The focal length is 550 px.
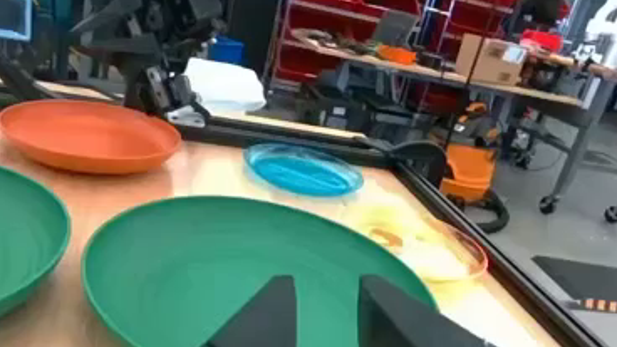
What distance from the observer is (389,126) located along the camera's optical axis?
116.06 inches

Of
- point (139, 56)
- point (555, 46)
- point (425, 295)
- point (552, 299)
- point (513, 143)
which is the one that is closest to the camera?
point (425, 295)

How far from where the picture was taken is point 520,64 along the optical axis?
3118 mm

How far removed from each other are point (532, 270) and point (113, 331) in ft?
8.589

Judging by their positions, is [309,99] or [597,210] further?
[597,210]

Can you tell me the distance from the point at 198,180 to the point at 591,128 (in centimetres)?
320.5

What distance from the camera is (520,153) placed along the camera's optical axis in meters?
4.095

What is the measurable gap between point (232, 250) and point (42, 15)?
2.450 m

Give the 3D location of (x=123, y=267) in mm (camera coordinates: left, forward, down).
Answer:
(127, 362, 64)

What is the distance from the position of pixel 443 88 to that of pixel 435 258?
2.970 m

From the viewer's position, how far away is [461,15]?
3.761 metres

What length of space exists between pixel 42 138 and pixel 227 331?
22.72 inches

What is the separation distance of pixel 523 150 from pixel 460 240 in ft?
12.346

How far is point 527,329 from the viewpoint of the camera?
46.9cm

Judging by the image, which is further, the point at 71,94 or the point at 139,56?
the point at 71,94

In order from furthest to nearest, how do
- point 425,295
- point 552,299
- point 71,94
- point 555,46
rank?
point 555,46, point 71,94, point 552,299, point 425,295

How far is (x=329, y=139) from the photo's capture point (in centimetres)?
82.8

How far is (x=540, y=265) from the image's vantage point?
2.694 meters

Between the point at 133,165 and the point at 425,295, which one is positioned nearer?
the point at 425,295

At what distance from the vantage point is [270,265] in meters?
0.437

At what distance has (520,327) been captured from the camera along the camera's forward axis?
0.467 metres

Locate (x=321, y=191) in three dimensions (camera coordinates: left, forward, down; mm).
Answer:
(-13, 637, 22)

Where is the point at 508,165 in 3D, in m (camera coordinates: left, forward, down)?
(-1.533, 4.311, -0.058)
